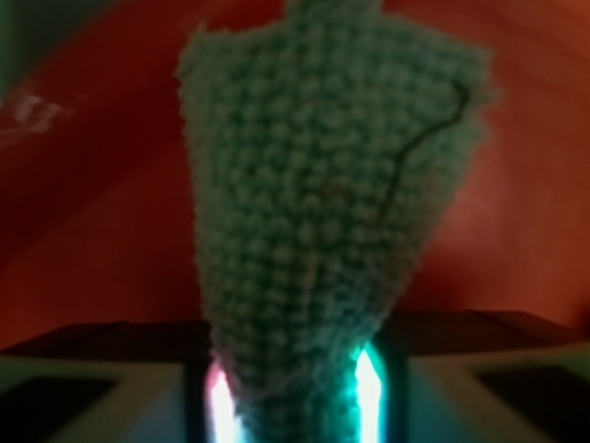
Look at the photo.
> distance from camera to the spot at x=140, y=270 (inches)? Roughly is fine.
The camera is 3 inches from the spot at x=140, y=270.
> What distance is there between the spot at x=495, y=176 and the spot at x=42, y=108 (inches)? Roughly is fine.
It comes to 4 inches.
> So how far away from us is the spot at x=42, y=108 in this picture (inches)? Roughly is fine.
3 inches, roughly.
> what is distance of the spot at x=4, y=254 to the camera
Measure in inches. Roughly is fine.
The spot at x=4, y=254 sits about 3 inches away.
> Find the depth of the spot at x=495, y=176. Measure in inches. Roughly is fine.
3 inches, roughly.
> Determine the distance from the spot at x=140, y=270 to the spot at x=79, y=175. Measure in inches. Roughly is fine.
I'd say 1 inch.
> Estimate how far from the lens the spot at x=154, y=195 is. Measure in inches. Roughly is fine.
Maybe 3 inches.
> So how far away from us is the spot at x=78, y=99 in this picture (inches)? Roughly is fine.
It's roughly 3 inches from the lens.
